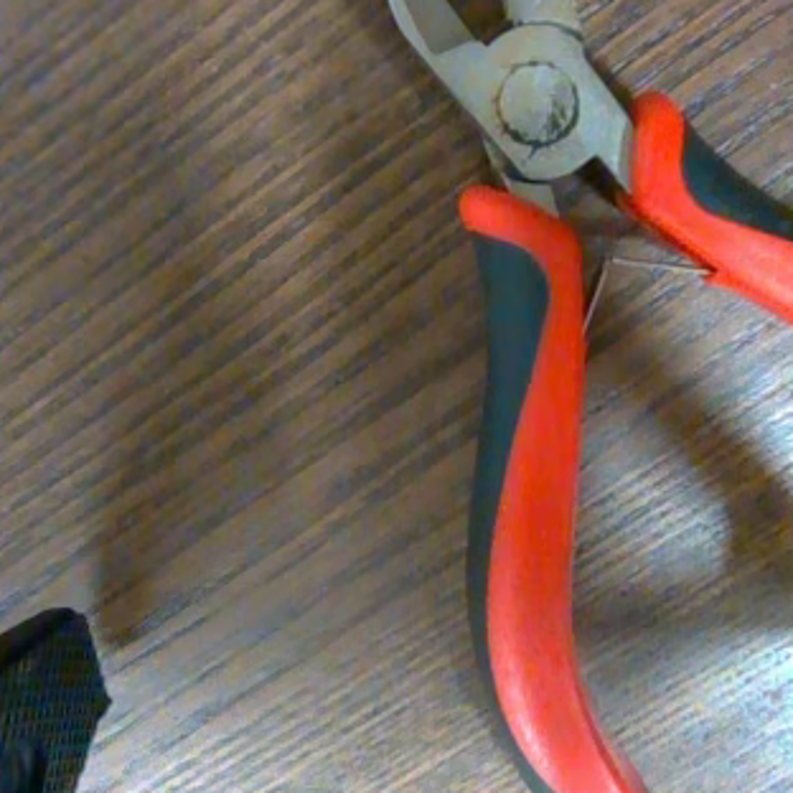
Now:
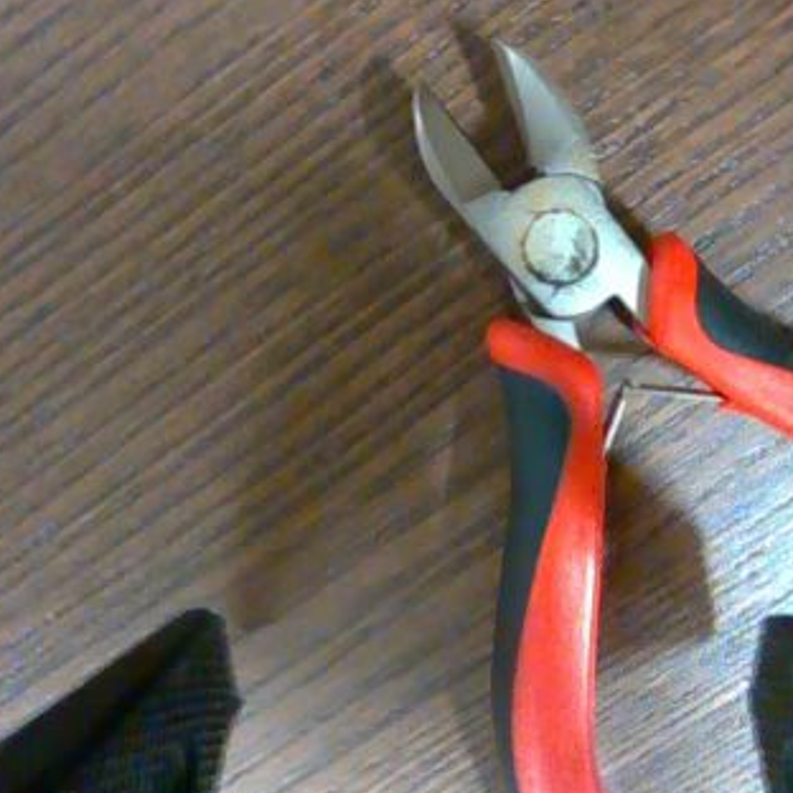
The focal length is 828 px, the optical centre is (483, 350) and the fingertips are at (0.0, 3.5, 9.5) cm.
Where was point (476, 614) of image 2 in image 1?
[451, 507]
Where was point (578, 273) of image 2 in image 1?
[556, 132]
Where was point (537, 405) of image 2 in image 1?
[513, 273]
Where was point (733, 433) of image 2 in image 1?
[720, 316]
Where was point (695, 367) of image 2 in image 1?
[682, 235]
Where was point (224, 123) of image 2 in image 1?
out of view
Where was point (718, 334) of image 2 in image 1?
[706, 198]
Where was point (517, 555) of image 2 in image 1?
[492, 436]
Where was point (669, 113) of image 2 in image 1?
out of view
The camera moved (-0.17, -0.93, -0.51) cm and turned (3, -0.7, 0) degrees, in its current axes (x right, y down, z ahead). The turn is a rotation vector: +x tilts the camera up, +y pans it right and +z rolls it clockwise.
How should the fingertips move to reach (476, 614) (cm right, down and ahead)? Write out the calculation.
Same point in image 1: (451, 507)
Lens distortion: small
Without the rotation = (451, 507) rotated by (-3, 0.7, 0) degrees = (461, 552)
Shift in y = 552 - 614 = -62 px
Pixels from centre = 552 - 350 = 202 px
Depth = (focal length * move down - pixels from centre * move ahead) / shift = (828 * (-0.93) - 202 * (-0.51)) / (-62) = (-770.04 - (-103.02)) / (-62) = -667.02 / (-62) = 10.8 cm
Right of the camera = (x - centre x) * depth / focal length = (476 - 483) * 10.8 / 828 = -0.1 cm
Down from the camera = (y - centre y) * depth / focal length = (614 - 350) * 10.8 / 828 = 3.4 cm
From the fingertips = (right, down, depth) - fingertips = (-0.1, 3.4, 10.8) - (0.0, 3.5, 9.5) = (-0.1, -0.1, 1.3) cm
Is that point where the fingertips would close? maybe
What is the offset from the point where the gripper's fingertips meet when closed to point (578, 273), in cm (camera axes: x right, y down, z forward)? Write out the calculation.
Same point in image 1: (556, 132)
Lens distortion: small
Without the rotation = (556, 132) rotated by (-3, 0.7, 0) degrees = (565, 178)
Shift in y = 178 - 273 = -95 px
Pixels from centre = 178 - 350 = -172 px
Depth = (focal length * move down - pixels from centre * move ahead) / shift = (828 * (-0.93) - (-172) * (-0.51)) / (-95) = (-770.04 - 87.72) / (-95) = -857.76 / (-95) = 9.0 cm
Right of the camera = (x - centre x) * depth / focal length = (578 - 483) * 9.0 / 828 = 1.0 cm
Down from the camera = (y - centre y) * depth / focal length = (273 - 350) * 9.0 / 828 = -0.8 cm
From the fingertips = (right, down, depth) - fingertips = (1.0, -0.8, 9.0) - (0.0, 3.5, 9.5) = (1.0, -4.3, -0.5) cm
Is that point where the fingertips would close? no
